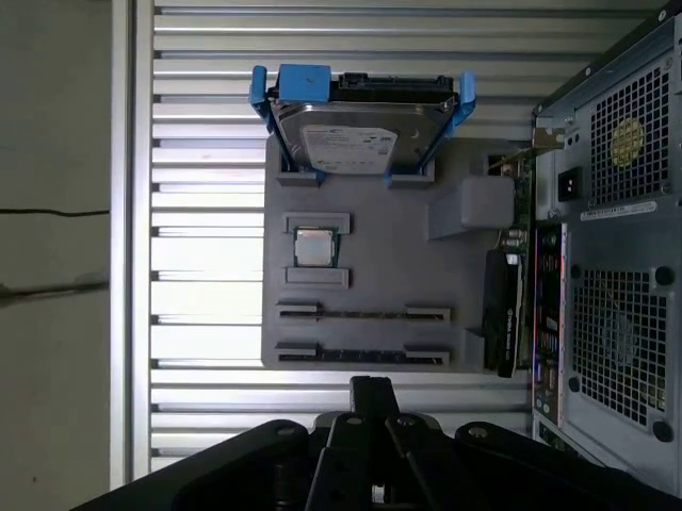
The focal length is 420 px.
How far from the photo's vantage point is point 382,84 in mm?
218

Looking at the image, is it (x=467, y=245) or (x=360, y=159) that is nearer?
(x=360, y=159)

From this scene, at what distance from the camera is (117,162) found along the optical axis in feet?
1.212

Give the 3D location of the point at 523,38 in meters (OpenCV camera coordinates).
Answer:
(0.163, -0.199, 0.373)

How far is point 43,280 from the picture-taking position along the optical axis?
3.822ft

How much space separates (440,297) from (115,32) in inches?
14.62

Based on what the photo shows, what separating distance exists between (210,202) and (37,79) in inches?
47.01

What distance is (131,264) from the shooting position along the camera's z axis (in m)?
0.375

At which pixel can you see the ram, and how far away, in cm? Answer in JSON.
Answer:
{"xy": [362, 355], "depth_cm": 36.4}

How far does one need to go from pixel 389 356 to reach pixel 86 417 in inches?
44.59

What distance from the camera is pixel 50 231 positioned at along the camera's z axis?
1.167 metres

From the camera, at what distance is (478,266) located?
364mm

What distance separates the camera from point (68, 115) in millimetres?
1171

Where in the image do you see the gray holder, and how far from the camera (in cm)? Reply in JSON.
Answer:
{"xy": [385, 266], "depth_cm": 36.5}

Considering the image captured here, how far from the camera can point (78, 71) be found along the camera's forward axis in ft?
3.864

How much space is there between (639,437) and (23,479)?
1.469 metres

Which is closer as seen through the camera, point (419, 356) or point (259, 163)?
point (419, 356)

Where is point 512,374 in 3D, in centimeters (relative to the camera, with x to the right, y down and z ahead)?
(12.1, 8.1, 29.8)

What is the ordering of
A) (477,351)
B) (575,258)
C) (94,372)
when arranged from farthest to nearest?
(94,372), (477,351), (575,258)
